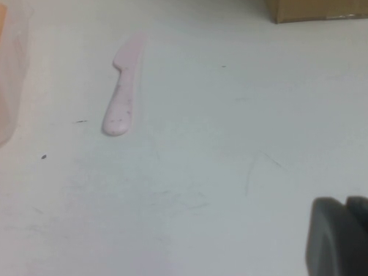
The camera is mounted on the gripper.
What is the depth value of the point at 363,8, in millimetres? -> 442 mm
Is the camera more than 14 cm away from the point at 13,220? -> yes
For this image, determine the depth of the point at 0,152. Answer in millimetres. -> 335 mm
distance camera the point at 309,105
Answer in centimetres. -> 35 cm
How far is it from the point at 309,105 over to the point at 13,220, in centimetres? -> 23 cm
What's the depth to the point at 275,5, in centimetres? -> 44 cm
